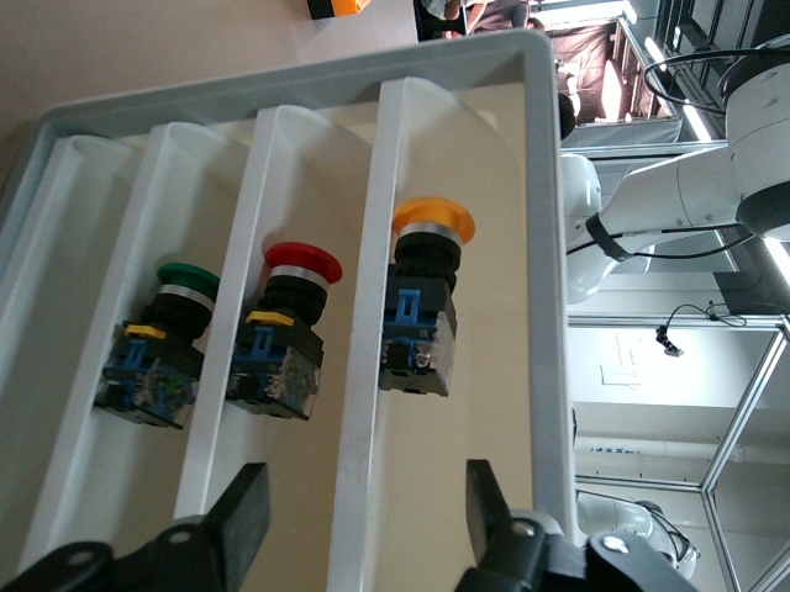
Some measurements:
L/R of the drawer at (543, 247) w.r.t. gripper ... right
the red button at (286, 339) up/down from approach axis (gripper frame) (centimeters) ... up by 4.4
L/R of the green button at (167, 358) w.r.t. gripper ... left
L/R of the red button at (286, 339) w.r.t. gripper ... left
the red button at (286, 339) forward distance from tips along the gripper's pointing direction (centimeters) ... 3.6
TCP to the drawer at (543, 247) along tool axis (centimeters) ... 1.7
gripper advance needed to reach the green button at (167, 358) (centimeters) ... 5.4
